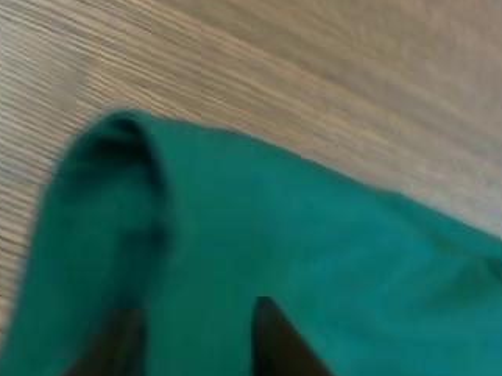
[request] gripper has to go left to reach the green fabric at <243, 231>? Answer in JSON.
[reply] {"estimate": false}
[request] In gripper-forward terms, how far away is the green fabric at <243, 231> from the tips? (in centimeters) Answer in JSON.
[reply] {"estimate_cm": 8.7}
